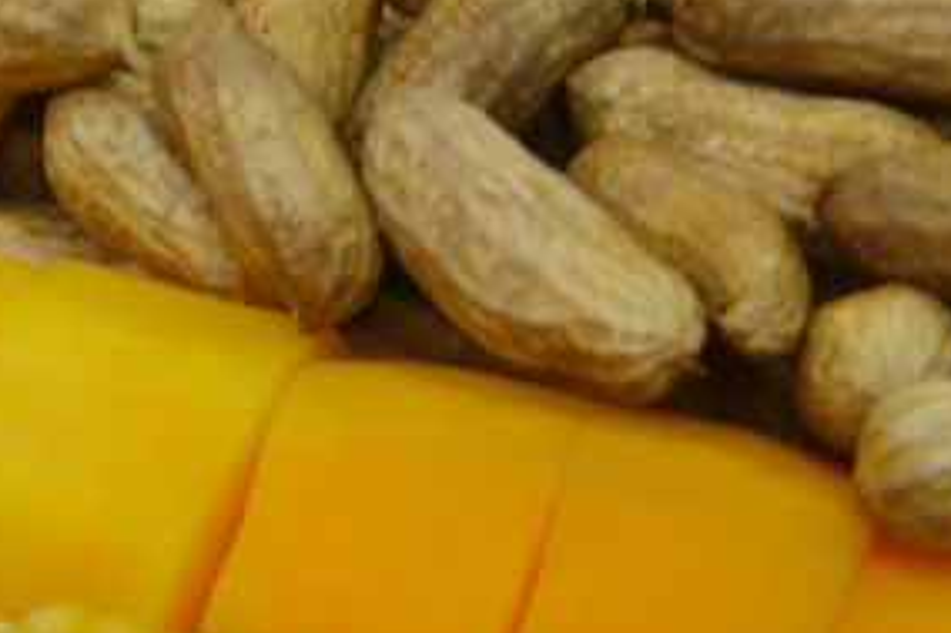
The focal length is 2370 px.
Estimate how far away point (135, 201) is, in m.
0.243
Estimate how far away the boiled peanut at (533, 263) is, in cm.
24.6
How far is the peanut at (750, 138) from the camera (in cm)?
25.4
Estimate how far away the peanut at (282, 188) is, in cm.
23.9
